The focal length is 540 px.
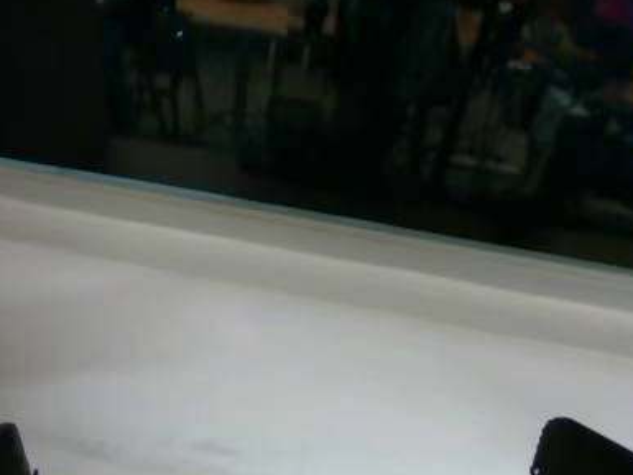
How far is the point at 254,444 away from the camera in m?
0.440

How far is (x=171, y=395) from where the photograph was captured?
16.48 inches

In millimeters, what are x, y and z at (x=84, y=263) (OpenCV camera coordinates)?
(-159, 18, 358)

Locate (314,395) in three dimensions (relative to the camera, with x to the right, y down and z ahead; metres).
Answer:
(-0.002, 0.118, 0.395)

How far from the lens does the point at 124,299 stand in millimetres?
369

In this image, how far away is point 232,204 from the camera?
358 mm

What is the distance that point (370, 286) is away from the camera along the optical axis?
0.337 m

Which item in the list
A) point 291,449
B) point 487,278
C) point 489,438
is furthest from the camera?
point 291,449

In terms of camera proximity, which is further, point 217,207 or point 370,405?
point 370,405

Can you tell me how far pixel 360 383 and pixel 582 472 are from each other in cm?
30.7

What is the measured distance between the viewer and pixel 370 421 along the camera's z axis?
40.4 centimetres

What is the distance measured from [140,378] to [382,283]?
0.699 feet

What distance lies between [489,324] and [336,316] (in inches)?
3.77

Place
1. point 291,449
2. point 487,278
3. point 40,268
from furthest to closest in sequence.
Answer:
1. point 291,449
2. point 40,268
3. point 487,278

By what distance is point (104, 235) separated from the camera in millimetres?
349

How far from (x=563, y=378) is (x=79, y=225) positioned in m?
0.335

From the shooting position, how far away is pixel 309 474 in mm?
454

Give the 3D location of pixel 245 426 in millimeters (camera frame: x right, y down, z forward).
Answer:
(-58, 155, 427)

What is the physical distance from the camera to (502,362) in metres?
0.352

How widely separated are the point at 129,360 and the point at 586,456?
37.7cm

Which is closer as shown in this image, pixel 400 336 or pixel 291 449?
pixel 400 336

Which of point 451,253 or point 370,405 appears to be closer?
point 451,253

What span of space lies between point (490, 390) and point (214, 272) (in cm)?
20.5
